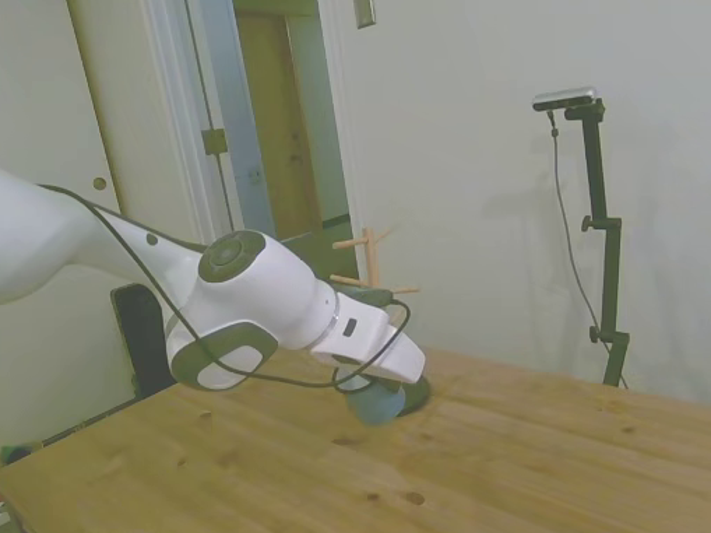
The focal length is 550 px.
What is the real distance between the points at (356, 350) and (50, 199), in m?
0.316
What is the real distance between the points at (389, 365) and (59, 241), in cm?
33.7
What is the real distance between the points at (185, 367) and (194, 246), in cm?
15.5
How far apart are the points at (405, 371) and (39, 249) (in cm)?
37.3
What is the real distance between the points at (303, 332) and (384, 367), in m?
0.097
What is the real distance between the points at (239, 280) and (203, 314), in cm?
5.5
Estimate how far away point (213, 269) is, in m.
0.527
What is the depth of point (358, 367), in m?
0.680
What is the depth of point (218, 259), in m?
0.532
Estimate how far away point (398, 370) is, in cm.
61.2
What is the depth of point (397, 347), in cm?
61.2
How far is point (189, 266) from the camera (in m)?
0.617
